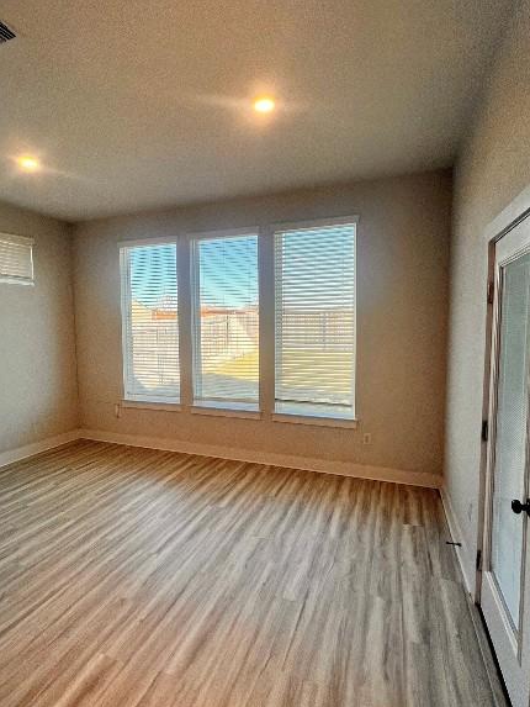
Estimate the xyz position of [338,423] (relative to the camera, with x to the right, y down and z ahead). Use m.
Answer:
(0.73, 0.72, 4.00)

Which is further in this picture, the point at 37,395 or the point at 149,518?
the point at 37,395

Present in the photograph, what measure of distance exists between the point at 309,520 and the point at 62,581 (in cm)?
180

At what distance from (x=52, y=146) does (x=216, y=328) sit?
233cm

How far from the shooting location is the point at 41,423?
4.61 metres

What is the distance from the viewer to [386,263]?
380 centimetres

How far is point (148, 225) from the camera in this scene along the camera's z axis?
4625 millimetres

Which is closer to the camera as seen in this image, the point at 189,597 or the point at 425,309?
the point at 189,597

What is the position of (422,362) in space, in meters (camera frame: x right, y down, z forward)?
(1.46, 0.08, 3.75)

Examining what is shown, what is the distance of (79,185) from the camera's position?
12.1 ft

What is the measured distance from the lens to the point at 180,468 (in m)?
4.17

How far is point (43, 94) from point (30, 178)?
1.55 m

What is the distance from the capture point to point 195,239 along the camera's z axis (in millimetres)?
4429

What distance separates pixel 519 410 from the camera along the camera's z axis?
5.71 ft

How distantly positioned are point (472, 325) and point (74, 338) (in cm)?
474

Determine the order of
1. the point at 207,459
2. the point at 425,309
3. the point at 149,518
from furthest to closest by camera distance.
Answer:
the point at 207,459 → the point at 425,309 → the point at 149,518

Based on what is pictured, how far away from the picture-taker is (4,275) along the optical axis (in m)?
4.11

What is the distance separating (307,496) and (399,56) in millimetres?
3210

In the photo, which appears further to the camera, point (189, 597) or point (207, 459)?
point (207, 459)

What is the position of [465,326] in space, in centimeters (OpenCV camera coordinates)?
(138, -19, 280)

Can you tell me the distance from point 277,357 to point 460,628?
2.71m

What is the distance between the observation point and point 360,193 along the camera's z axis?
3841mm

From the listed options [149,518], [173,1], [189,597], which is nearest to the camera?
[173,1]
